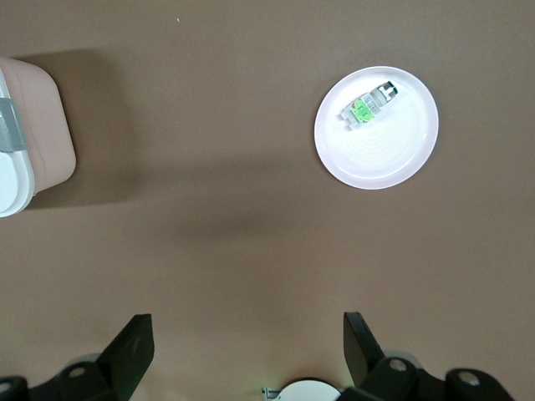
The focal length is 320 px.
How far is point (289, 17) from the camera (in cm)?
47.4
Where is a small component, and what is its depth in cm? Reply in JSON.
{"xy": [367, 104], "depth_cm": 46.9}
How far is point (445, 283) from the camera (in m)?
0.567
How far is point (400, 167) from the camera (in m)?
0.515
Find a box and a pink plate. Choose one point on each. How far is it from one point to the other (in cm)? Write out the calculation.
Box: at (29, 159), depth ≈ 43.9 cm
Pink plate: at (380, 159), depth ≈ 51.6 cm
Offset across the image ≈ 50.7 cm
Depth offset = 51.6 − 43.9 = 7.7 cm
Straight-line distance = √(offset across the image² + depth offset²) = √(50.7² + 7.7²) = 51.3 cm
